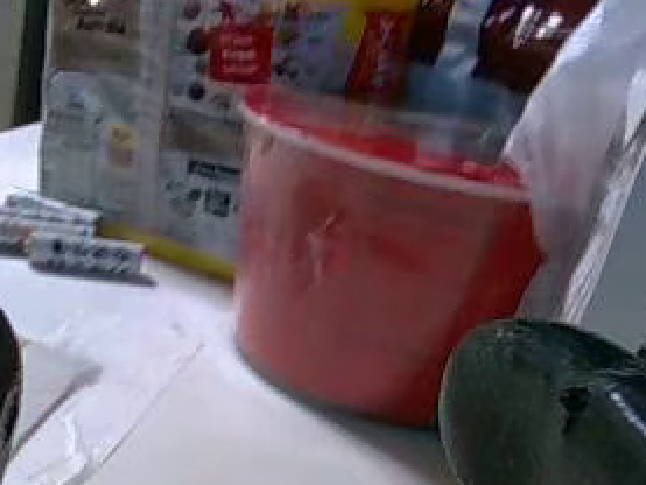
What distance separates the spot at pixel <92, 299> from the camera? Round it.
about 35 centimeters
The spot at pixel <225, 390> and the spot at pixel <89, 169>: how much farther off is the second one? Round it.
about 11 centimeters
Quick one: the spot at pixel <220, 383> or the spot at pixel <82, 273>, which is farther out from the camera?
the spot at pixel <82, 273>
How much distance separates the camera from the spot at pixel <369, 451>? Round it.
about 29 centimeters
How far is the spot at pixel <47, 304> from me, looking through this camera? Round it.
about 34 centimeters
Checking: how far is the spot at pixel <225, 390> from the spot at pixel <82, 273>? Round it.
about 10 centimeters
